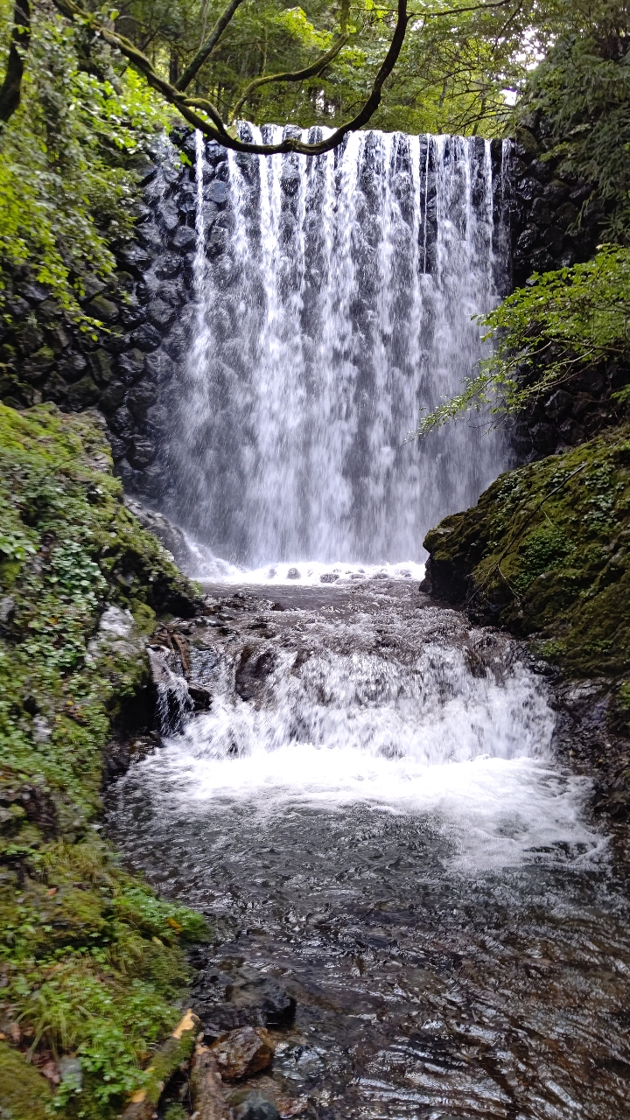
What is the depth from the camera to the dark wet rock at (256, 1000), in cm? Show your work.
Edges: (229, 984), (289, 1023)
True span across the line of sight ≈ 31.5 cm
Span in pixels = √((289 − 229)² + (1023 − 984)²) = 72 px
Focal length ≈ 670 px
Depth = focal length × true span ÷ span in pixels = 670 × 31.5 ÷ 72 = 293.1 cm
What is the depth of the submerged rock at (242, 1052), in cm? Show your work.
Edges: (217, 1064), (273, 1042)
True span across the line of sight ≈ 23.1 cm
Span in pixels = √((273 − 217)² + (1064 − 1042)²) = 60 px
Depth = focal length × true span ÷ span in pixels = 670 × 23.1 ÷ 60 = 258.0 cm
